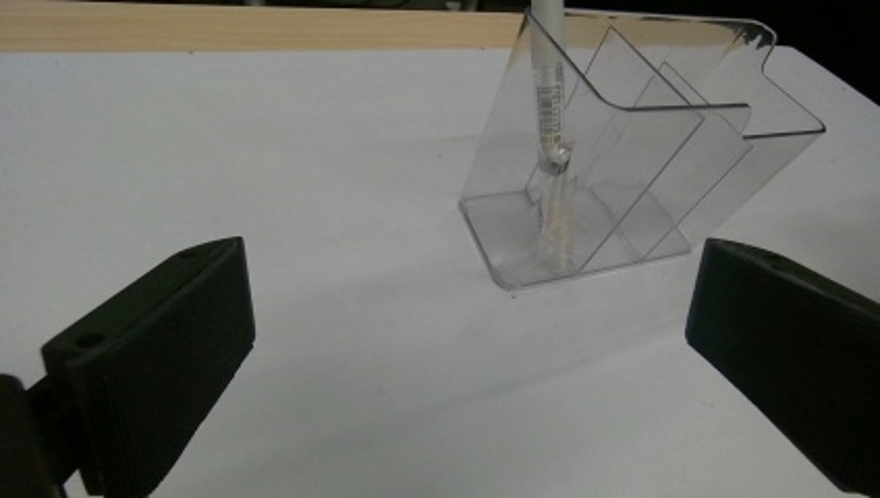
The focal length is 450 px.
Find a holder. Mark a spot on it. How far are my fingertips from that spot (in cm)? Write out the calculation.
Where the fingertips would meet: at (478, 279), depth ~ 11.4 cm
Holder: at (685, 129), depth ~ 15.0 cm
Ahead = object depth - fingertip depth = 15.0 - 11.4 = 3.6 cm
Right of the fingertips ~ 7.2 cm
Down from the fingertips ~ -4.7 cm
Total distance = sqrt(ahead**2 + right**2 + down**2) = sqrt(3.6**2 + 7.2**2 + (-4.7)**2) = 9.3 cm
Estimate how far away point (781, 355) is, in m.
0.072
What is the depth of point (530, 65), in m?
0.162
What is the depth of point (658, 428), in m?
0.185
